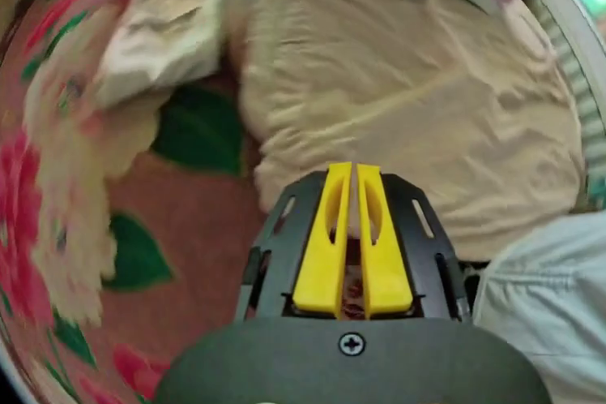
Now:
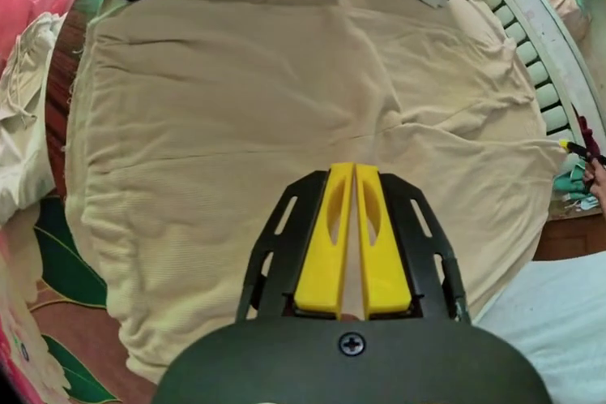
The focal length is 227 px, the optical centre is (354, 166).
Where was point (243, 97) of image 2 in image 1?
[381, 42]
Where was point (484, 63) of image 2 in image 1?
[528, 61]
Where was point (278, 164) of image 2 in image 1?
[401, 79]
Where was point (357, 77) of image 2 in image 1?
[442, 48]
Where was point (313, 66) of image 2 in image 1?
[417, 37]
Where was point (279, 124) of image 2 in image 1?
[401, 60]
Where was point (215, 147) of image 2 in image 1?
[367, 62]
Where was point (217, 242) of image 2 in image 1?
[364, 109]
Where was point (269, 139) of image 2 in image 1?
[396, 66]
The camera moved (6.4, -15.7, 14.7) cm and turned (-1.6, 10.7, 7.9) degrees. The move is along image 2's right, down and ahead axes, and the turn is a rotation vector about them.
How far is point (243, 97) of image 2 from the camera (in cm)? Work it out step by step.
Same point in image 1: (381, 42)
Lens distortion: too large to triangulate
Depth ~ 21.4 cm
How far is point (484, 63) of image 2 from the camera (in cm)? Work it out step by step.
Same point in image 1: (528, 61)
Lens distortion: too large to triangulate
Depth ~ 51.3 cm
